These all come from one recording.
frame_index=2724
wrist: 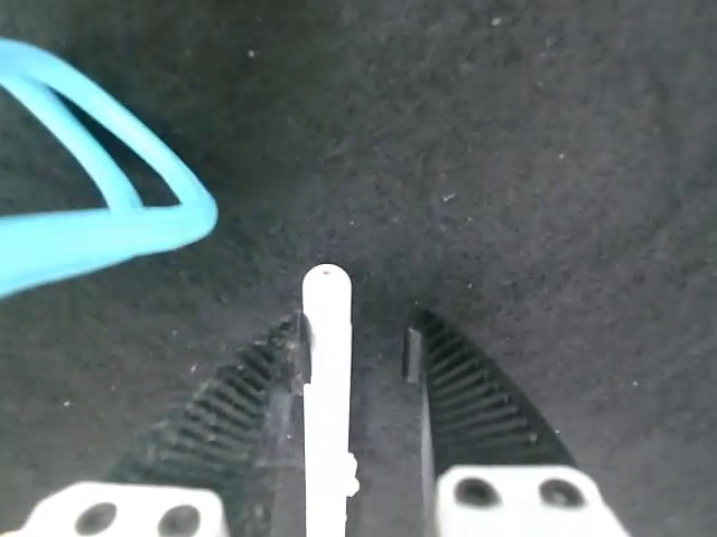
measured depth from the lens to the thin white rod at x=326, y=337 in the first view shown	126 mm
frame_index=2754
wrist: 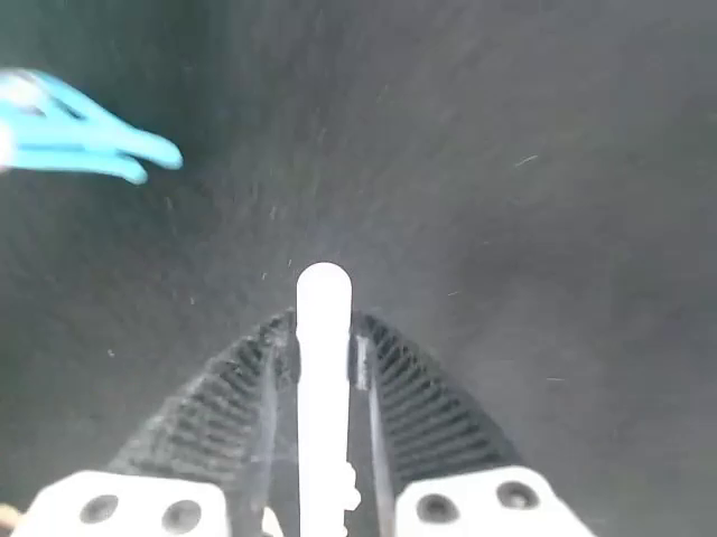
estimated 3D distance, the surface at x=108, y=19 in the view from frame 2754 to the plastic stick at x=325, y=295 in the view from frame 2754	117 mm
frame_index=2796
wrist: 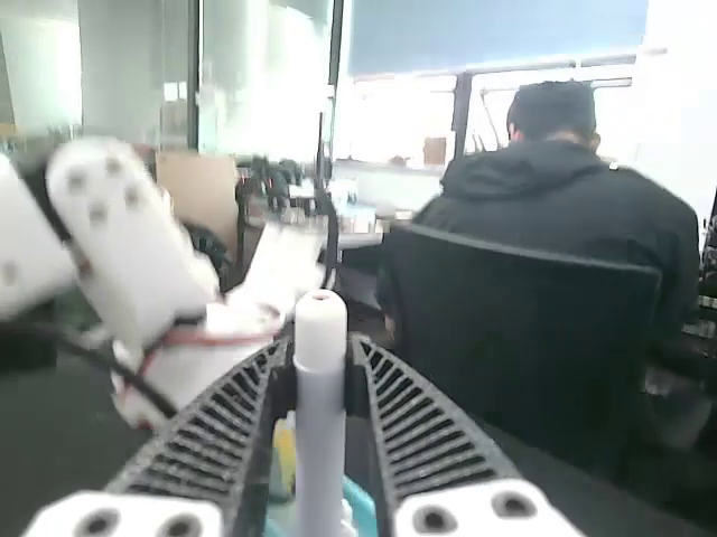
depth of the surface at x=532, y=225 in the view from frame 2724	116 mm
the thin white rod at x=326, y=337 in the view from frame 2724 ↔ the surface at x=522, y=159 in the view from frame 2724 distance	62 mm
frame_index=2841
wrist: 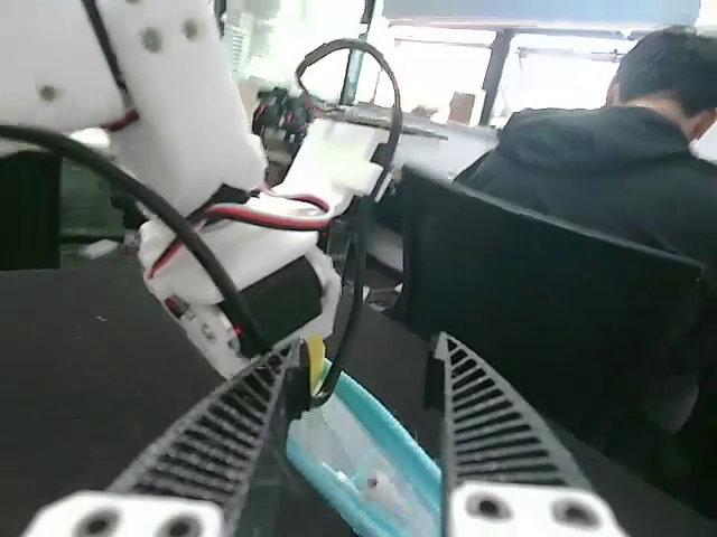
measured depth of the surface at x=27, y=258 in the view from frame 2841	1347 mm
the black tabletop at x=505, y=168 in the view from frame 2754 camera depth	181 mm
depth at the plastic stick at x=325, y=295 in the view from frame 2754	121 mm
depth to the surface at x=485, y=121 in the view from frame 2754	175 mm
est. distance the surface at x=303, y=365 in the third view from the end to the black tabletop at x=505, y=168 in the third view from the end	104 mm
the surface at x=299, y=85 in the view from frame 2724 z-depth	103 mm
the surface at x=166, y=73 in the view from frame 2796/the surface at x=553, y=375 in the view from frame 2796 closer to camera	The surface at x=553, y=375 in the view from frame 2796
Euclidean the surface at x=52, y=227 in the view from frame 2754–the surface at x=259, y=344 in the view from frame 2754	115 mm
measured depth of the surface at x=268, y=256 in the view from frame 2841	223 mm
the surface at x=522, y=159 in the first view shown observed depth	109 mm
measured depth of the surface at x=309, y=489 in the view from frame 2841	348 mm
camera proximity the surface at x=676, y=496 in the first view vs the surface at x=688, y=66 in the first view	The surface at x=688, y=66 in the first view
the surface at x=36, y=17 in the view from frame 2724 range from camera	98 mm
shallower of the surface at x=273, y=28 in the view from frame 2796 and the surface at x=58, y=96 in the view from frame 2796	The surface at x=58, y=96 in the view from frame 2796
